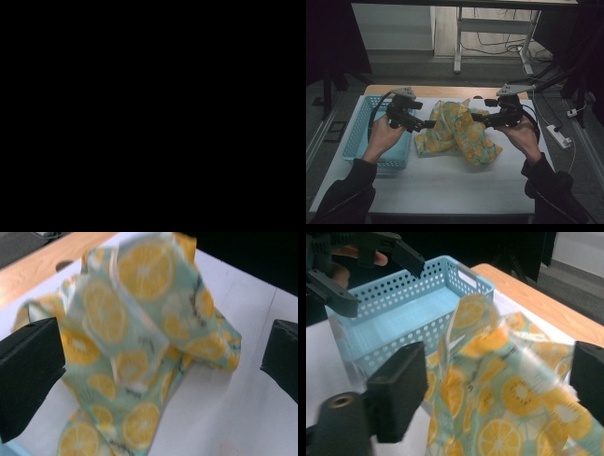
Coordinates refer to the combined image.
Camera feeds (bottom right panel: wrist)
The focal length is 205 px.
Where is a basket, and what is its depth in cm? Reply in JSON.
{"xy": [417, 309], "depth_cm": 50.8}
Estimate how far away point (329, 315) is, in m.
0.389
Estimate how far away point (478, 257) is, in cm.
139.9
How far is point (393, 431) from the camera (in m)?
0.067
